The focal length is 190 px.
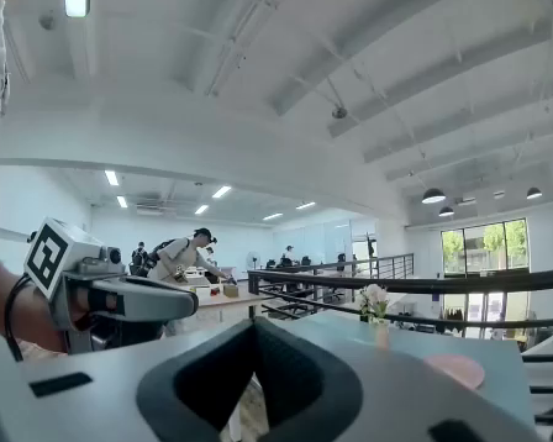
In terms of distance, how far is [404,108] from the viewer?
2.929 metres

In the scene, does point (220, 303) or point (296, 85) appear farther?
point (296, 85)

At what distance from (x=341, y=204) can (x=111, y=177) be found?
5.107 m

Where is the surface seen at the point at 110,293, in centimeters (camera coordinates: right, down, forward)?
(-15.6, 6.9, 12.9)

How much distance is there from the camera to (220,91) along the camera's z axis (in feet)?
7.794

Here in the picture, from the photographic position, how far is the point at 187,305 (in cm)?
16.0

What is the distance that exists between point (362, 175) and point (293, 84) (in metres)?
3.018

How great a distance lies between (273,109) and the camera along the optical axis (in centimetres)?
303.4

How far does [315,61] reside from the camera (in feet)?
6.942

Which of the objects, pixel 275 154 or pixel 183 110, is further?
pixel 275 154

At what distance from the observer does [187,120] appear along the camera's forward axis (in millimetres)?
2060

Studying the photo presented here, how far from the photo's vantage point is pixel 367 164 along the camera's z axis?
4.814m

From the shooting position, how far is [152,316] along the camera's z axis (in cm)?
14.1

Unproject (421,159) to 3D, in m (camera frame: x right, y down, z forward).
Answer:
(3.883, -1.624, 4.268)

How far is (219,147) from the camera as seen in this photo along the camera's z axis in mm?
2292

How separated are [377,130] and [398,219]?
348.6 centimetres

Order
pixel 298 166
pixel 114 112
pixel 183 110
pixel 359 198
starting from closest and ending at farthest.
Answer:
pixel 114 112
pixel 183 110
pixel 298 166
pixel 359 198

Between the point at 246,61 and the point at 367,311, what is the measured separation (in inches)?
114.06

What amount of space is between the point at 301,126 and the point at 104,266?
12.672ft

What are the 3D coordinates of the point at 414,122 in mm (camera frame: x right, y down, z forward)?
(2936, -2056, 3271)

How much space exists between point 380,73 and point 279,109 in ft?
5.750

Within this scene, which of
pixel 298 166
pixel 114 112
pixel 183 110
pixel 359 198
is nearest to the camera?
pixel 114 112
